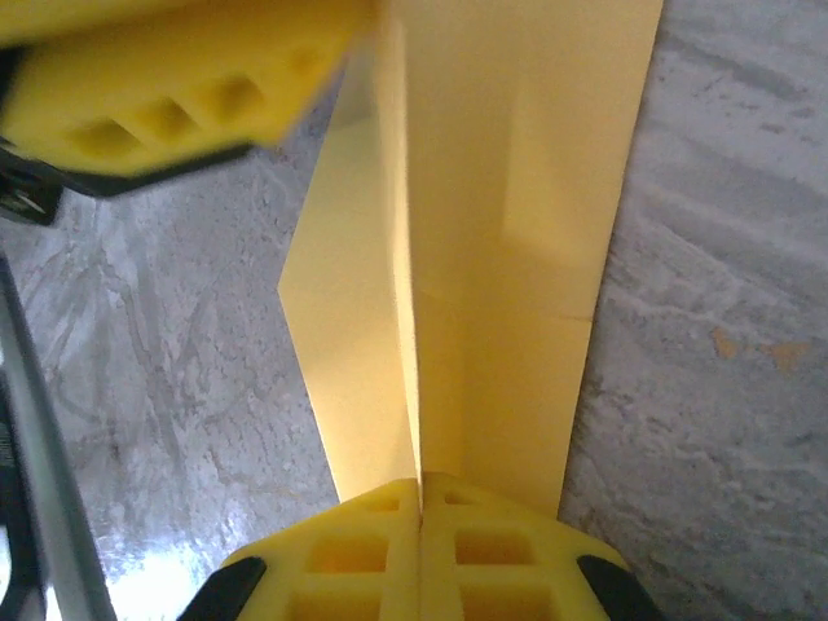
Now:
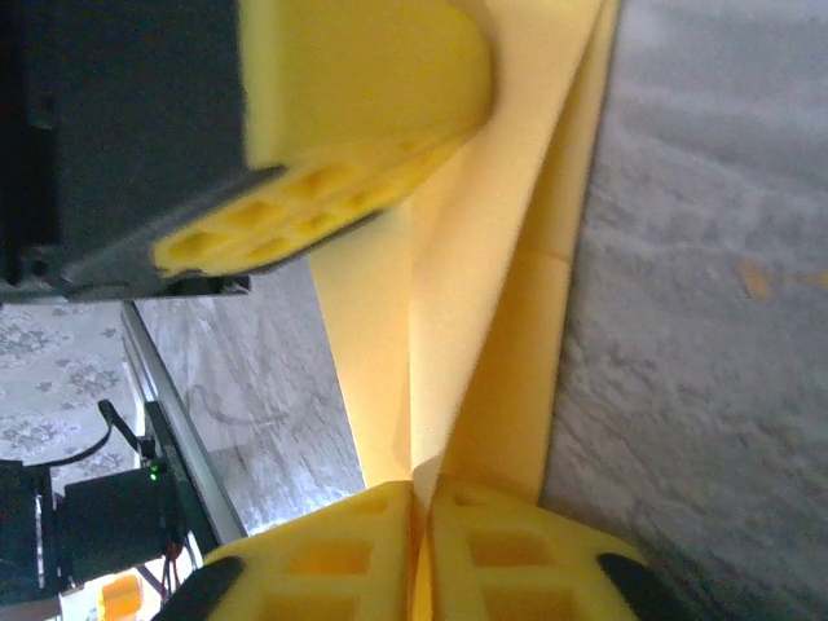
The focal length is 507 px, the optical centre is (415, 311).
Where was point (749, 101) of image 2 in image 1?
[743, 219]
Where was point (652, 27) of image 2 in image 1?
[681, 151]
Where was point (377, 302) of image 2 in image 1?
[361, 307]
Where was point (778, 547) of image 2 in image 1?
[706, 552]
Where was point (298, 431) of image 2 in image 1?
[213, 422]
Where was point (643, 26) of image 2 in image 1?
[674, 148]
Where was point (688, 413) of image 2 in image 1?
[653, 440]
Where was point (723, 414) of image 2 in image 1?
[681, 443]
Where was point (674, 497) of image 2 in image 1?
[626, 509]
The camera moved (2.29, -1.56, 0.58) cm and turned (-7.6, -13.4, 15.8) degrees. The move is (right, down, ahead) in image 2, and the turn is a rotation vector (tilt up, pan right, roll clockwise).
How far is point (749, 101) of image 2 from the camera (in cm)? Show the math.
In image 1: (743, 219)
Lens distortion: small
Corrected for the turn = (743, 219) rotated by (7.6, 13.4, -15.8) degrees = (907, -10)
Disparity in x = 907 - 749 = 158 px
Pixels from centre = 907 - 415 = 492 px
Depth = (focal length · move right - pixels from centre · move ahead) / disparity = (507 · 2.29 - 492 · 0.58) / 158 = (1161.03 - 285.36) / 158 = 875.67 / 158 = 5.5 cm
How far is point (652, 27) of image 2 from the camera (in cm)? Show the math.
In image 1: (681, 151)
Lens distortion: small
Corrected for the turn = (681, 151) rotated by (7.6, 13.4, -15.8) degrees = (800, -64)
Disparity in x = 800 - 652 = 148 px
Pixels from centre = 800 - 415 = 385 px
Depth = (focal length · move right - pixels from centre · move ahead) / disparity = (507 · 2.29 - 385 · 0.58) / 148 = (1161.03 - 223.3) / 148 = 937.73 / 148 = 6.3 cm
